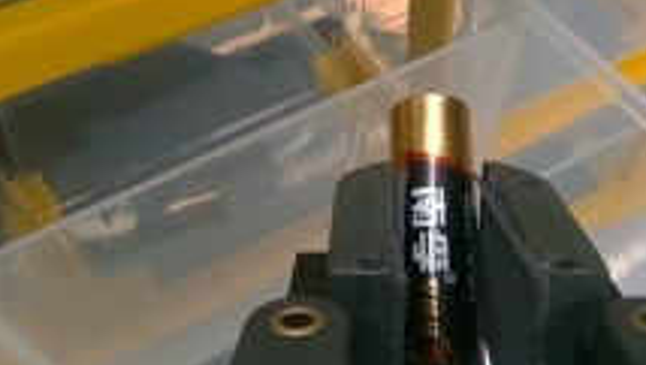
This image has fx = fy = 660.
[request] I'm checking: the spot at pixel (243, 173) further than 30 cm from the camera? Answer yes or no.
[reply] No
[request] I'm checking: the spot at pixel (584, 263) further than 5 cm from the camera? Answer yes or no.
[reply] Yes
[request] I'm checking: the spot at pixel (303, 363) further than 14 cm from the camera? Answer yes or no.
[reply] No
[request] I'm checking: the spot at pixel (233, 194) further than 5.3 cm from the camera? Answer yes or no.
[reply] Yes
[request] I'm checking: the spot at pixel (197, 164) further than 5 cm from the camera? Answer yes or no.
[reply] Yes
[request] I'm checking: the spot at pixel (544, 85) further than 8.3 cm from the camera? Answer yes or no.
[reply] Yes
